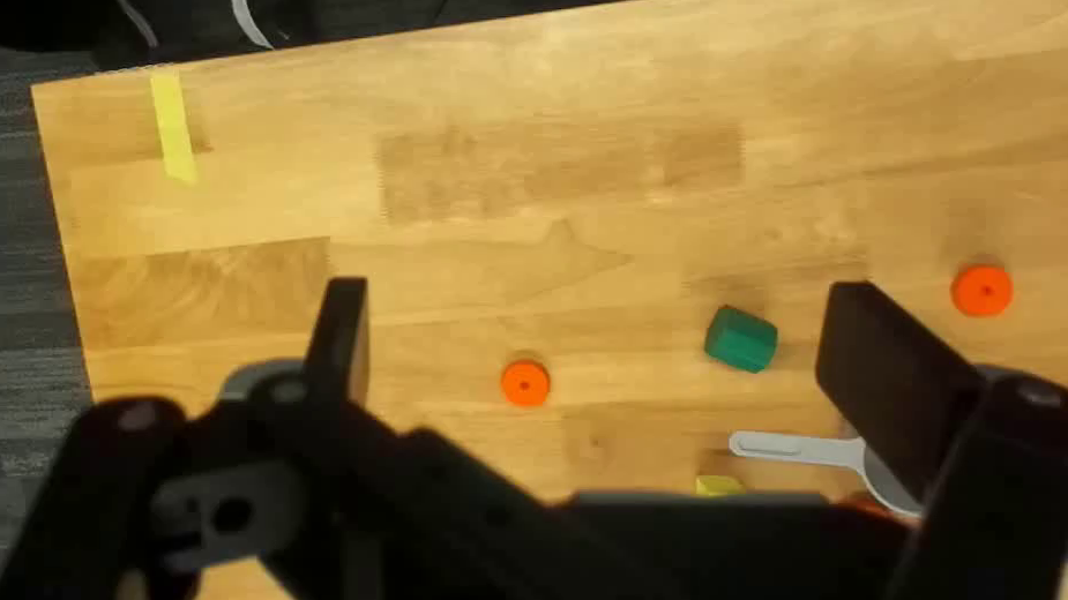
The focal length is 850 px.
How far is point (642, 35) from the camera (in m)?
0.612
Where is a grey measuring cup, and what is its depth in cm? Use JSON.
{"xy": [757, 445], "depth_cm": 63.6}
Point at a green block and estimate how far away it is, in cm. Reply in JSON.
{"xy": [741, 336], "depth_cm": 59.9}
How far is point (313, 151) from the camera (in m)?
0.662
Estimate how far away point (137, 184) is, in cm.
68.9
